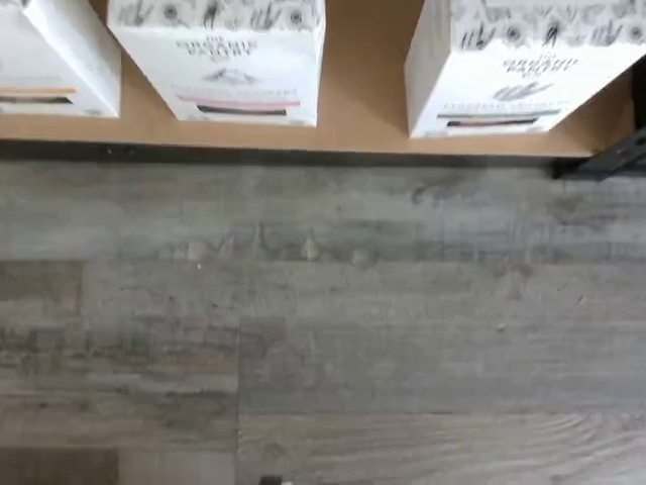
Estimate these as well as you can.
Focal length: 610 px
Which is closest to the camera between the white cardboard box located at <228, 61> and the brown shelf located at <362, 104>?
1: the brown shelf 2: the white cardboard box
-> 2
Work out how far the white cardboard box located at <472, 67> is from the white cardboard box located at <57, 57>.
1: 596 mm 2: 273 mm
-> 2
